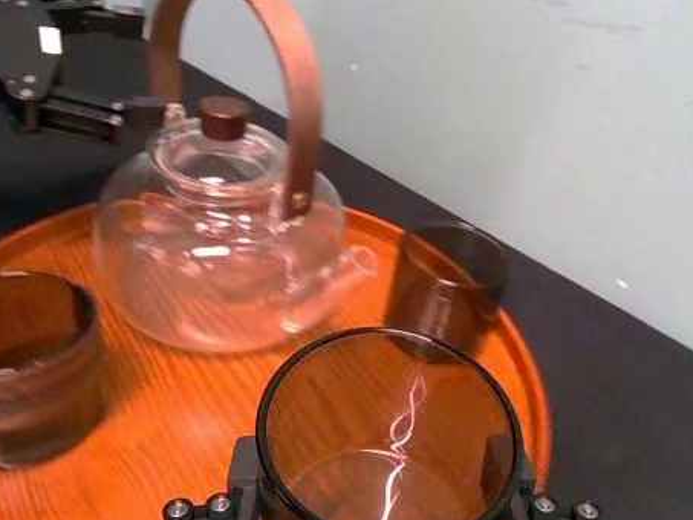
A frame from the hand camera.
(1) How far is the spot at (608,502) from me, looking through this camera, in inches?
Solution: 11.5 inches
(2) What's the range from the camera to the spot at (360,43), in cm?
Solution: 55.7 centimeters
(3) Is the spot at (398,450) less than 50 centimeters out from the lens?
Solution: Yes
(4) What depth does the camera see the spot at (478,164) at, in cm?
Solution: 50.5 centimeters
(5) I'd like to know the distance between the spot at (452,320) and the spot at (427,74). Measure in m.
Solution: 0.261 meters
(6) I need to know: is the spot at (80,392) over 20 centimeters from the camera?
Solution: Yes
